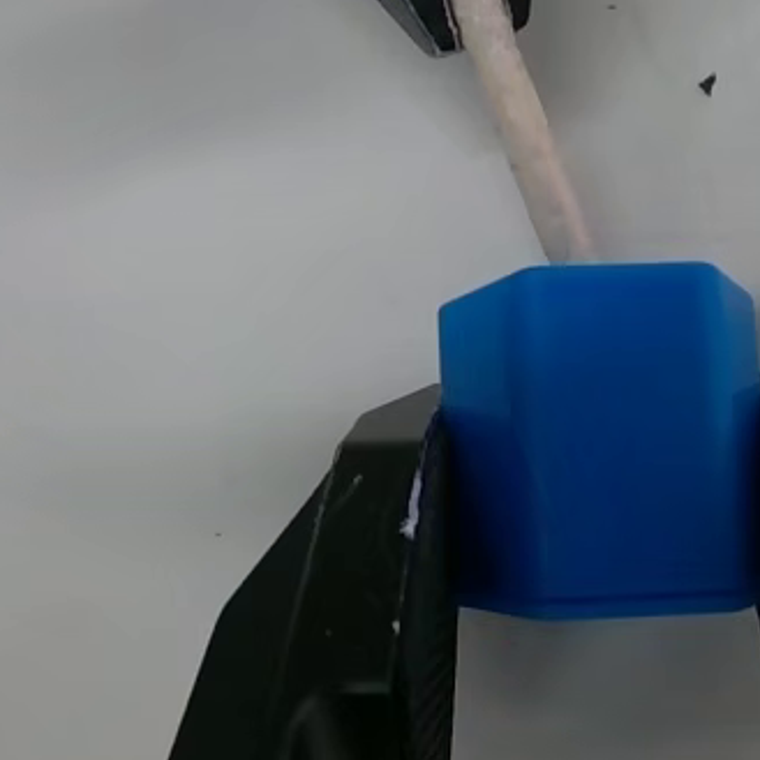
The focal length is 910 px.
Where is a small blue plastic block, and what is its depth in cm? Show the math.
Position in the image: (599, 382)
Edges: (596, 267), (609, 616)
Size in pixels = √((609 - 596)² + (616 - 267)²) = 349 px
True size ≈ 3.0 cm
Distance = focal length · true size / size in pixels = 910 · 3.0 / 349 = 7.8 cm
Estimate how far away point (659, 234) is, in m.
0.104
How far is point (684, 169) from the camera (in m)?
0.105
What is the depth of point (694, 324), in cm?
7.9
